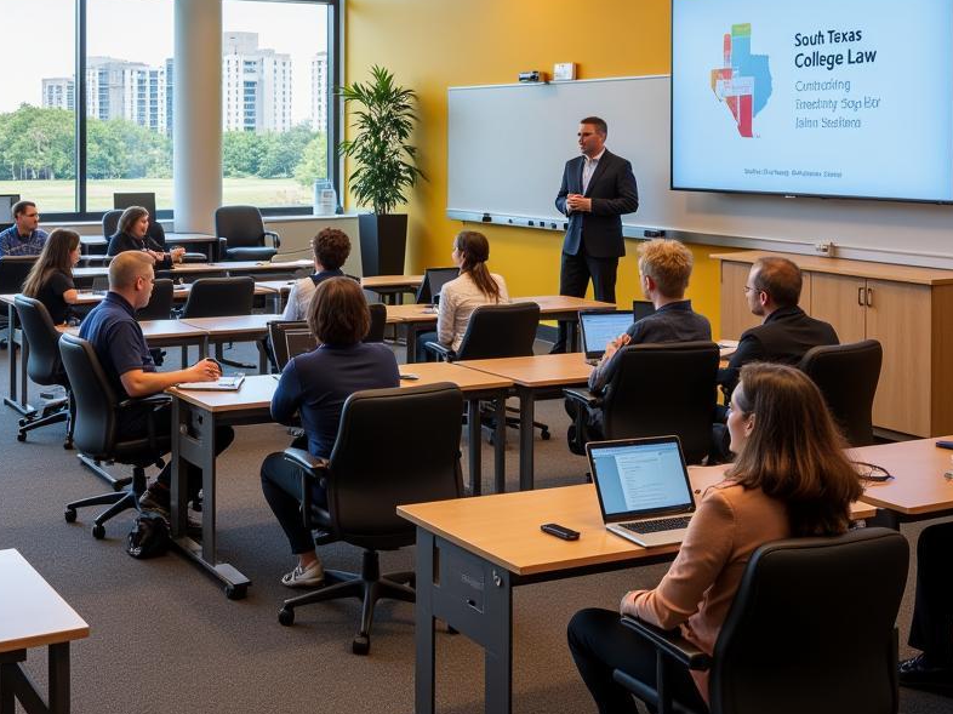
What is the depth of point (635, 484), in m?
3.301
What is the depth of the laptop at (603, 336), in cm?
578.9
